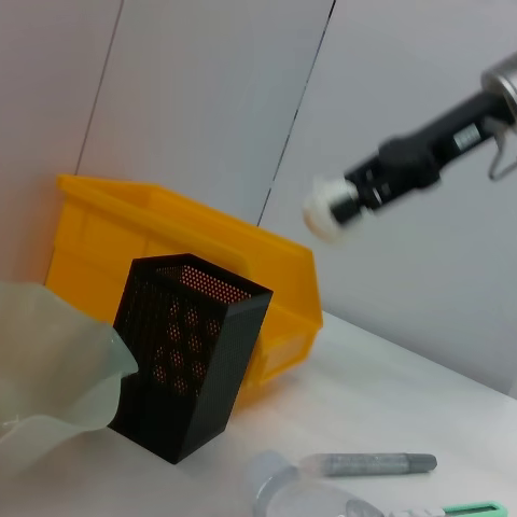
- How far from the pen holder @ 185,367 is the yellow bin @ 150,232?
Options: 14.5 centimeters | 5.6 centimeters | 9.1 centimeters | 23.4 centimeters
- 14.5 centimeters
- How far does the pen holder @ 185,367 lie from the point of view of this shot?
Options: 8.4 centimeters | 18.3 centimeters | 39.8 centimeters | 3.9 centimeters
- 39.8 centimeters
